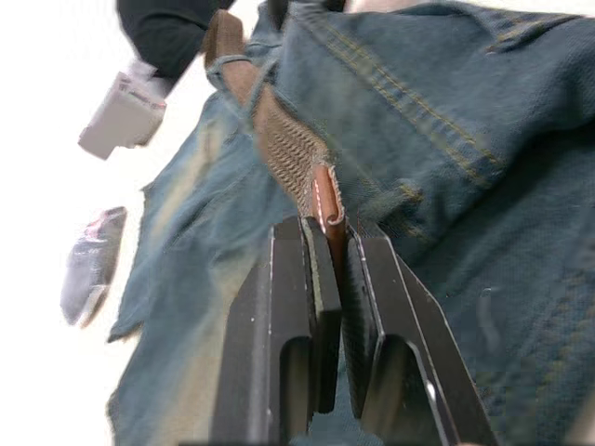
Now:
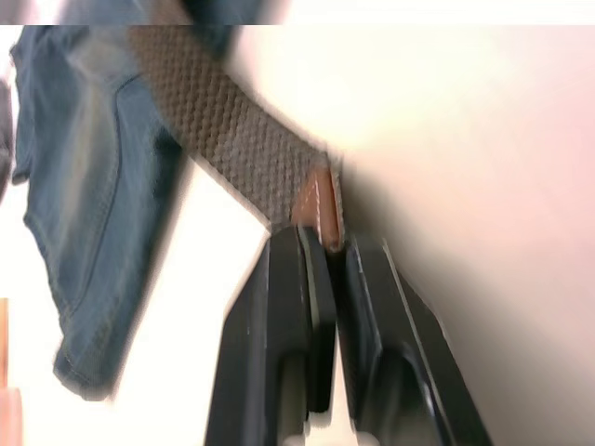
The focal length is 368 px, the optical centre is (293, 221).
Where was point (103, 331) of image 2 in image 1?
out of view
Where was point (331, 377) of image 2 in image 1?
on the gripper
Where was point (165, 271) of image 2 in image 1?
out of view
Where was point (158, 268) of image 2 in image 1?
out of view
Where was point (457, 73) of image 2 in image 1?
out of view
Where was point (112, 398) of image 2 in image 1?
out of view
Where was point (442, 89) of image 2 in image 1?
out of view
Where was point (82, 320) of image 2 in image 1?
out of view
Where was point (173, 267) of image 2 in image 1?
out of view
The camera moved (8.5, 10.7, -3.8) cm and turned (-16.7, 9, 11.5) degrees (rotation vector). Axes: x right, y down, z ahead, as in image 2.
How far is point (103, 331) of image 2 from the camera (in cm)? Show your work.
Same point in image 1: out of view, so can't triangulate
Estimated depth ~ 19.5 cm
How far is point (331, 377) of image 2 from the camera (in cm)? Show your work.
Same point in image 1: it moves with the camera, so can't triangulate
Estimated depth ~ 6.6 cm
